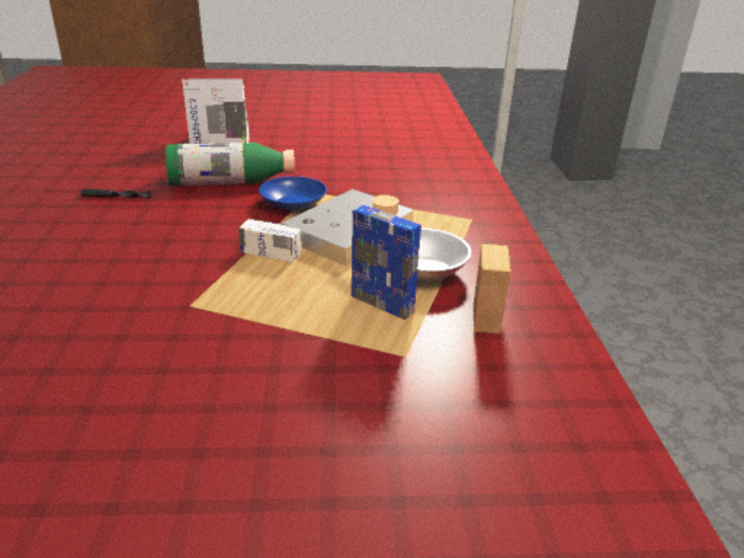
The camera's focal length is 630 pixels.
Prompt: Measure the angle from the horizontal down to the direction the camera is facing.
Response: 31°

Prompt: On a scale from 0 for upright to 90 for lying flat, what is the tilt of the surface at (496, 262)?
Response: 89°

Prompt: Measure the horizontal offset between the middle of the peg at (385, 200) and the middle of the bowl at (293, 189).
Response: 12.4 centimeters

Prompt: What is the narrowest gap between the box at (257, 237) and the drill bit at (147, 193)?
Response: 17.8 centimeters

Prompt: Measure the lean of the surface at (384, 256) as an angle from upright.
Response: 0°

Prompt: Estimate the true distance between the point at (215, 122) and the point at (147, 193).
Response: 18.7 centimeters

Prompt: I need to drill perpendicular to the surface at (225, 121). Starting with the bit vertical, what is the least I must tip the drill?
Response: 90°

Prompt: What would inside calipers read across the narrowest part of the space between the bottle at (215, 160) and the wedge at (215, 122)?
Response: 9.6 centimeters

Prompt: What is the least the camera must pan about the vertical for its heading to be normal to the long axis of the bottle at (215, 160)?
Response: 9°

